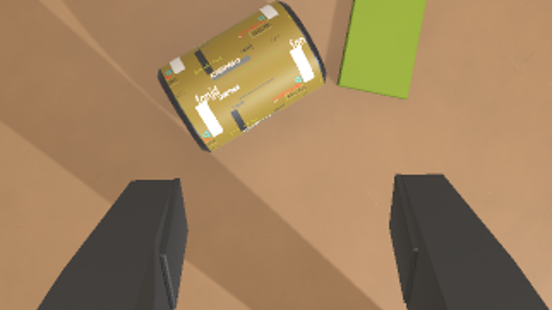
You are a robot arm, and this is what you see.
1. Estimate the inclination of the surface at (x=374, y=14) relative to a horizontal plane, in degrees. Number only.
0
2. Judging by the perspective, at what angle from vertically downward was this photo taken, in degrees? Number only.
5
